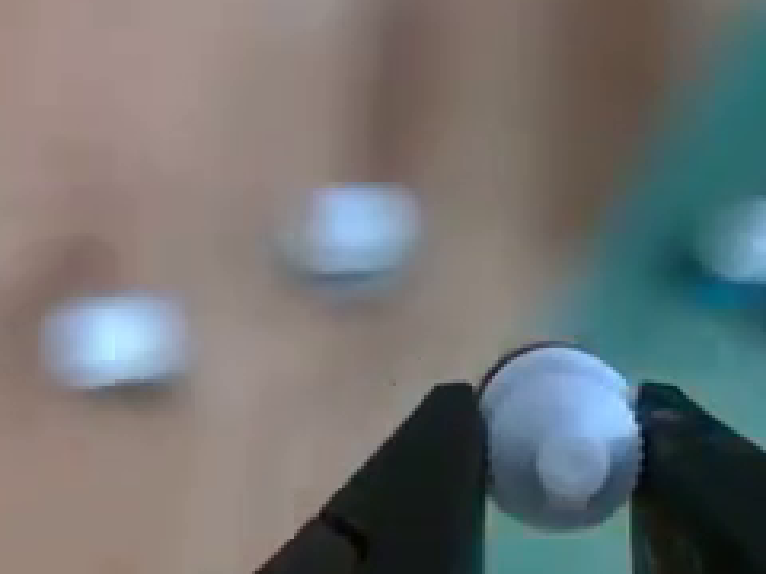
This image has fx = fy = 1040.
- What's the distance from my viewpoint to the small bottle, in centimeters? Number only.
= 9
